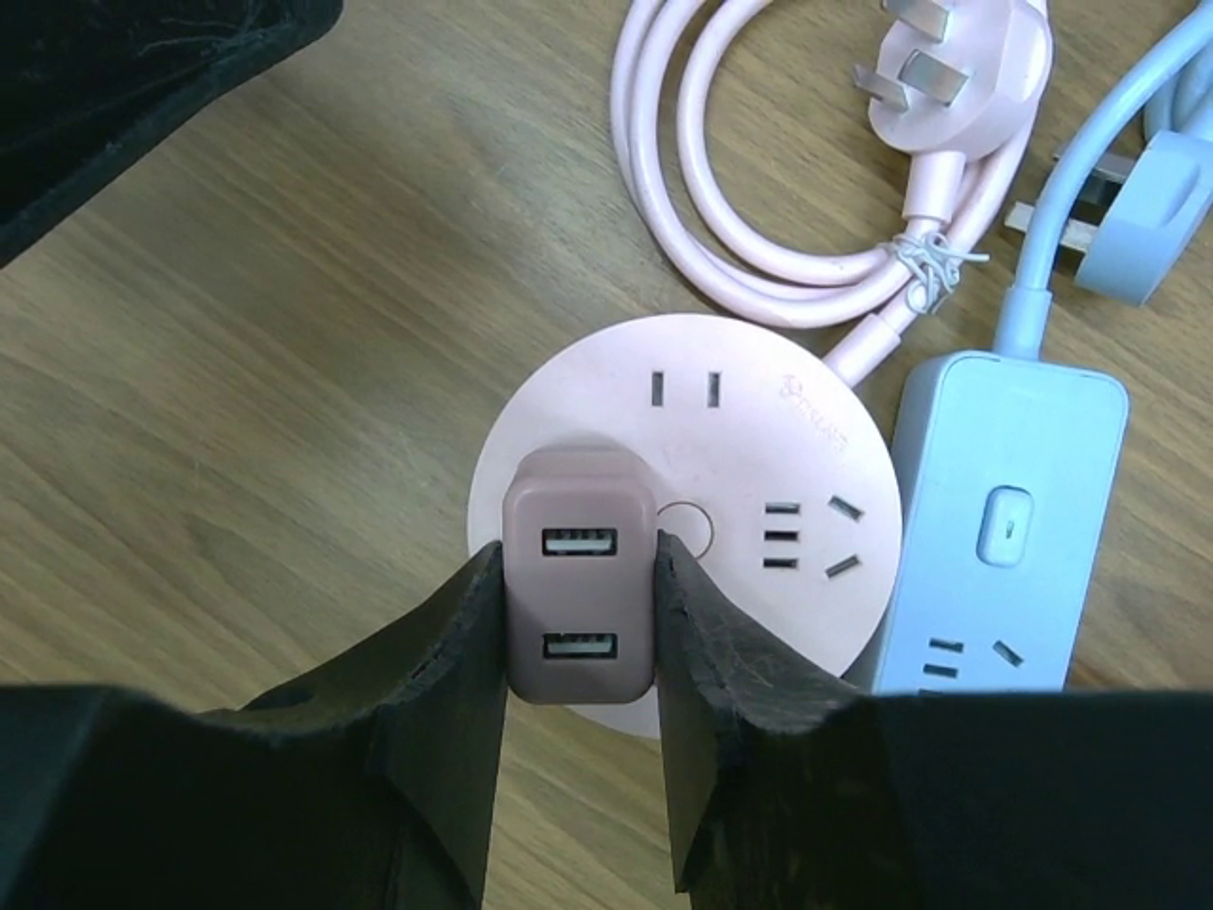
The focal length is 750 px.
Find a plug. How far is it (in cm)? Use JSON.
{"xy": [579, 512], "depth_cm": 12.6}
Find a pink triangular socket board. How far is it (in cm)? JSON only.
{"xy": [764, 454], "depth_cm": 16.8}
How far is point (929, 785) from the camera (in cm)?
3.1
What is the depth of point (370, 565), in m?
0.206
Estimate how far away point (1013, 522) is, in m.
0.167
